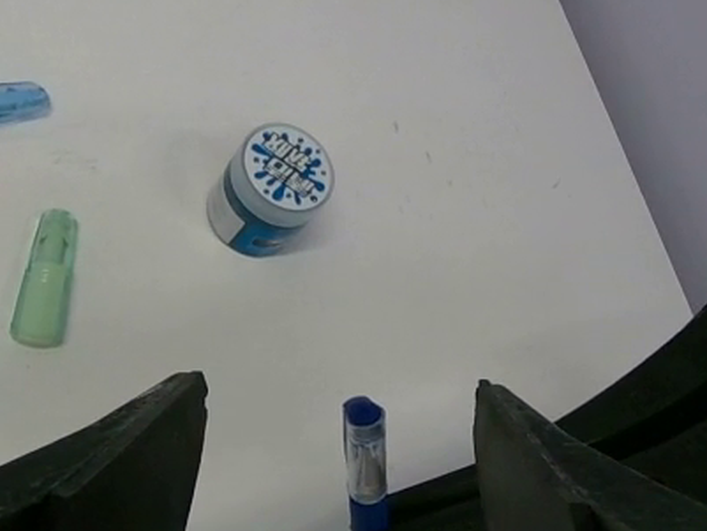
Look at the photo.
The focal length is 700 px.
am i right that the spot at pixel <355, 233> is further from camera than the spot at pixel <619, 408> yep
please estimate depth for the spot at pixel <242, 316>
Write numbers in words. forty-six centimetres
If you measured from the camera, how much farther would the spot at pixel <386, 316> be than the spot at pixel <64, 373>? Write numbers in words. twelve centimetres
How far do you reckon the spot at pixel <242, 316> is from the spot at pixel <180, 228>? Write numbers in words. seven centimetres
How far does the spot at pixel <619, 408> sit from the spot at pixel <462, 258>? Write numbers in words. thirty-eight centimetres
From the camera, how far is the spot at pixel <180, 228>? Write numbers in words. forty-six centimetres
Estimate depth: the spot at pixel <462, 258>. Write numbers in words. fifty-seven centimetres
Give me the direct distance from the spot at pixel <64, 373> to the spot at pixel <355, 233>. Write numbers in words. twenty-three centimetres
